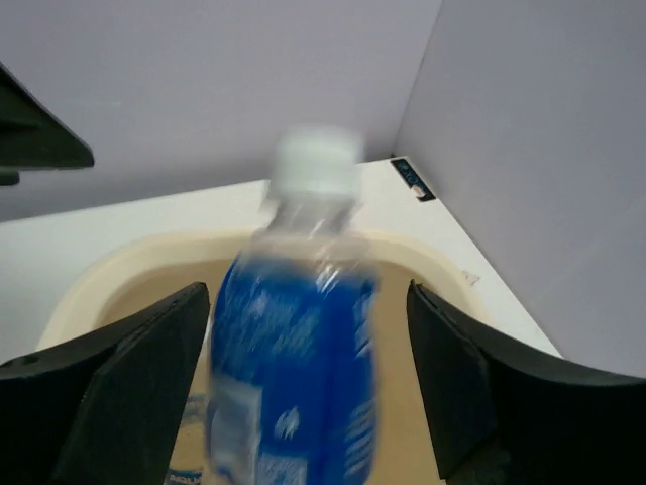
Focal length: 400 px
deeper object, the spot at (515, 374) vs the spot at (532, 31) ... the spot at (532, 31)
measured distance the spot at (532, 31) to the spot at (16, 277) ... 67.5 centimetres
the spot at (272, 347) observed depth ... 11.7 centimetres
d(the spot at (272, 347), the spot at (515, 374)) ... 6.9 centimetres
the spot at (130, 172) observed depth ... 57.3 centimetres
the spot at (16, 277) depth ... 47.1 centimetres
